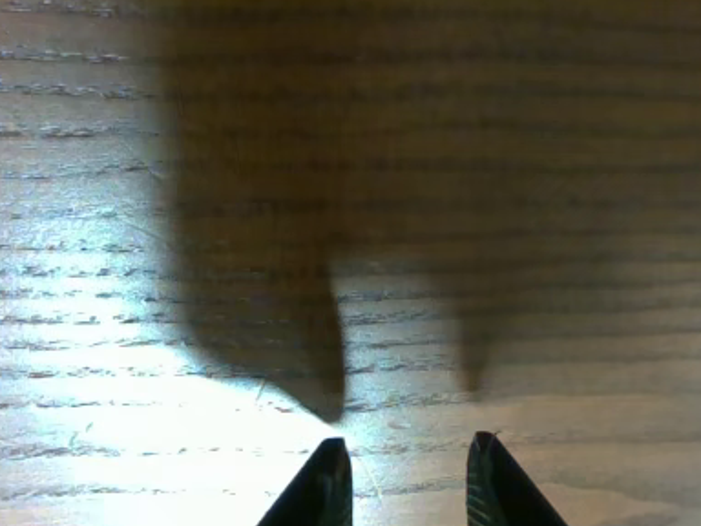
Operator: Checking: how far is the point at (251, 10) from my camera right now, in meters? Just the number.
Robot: 0.08
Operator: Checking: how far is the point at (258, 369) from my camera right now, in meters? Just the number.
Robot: 0.10
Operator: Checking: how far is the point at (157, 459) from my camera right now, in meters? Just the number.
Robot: 0.11
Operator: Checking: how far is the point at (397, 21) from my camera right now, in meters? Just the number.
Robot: 0.08
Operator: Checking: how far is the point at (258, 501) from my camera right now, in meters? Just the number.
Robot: 0.11
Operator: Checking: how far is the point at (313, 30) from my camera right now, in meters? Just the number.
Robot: 0.08
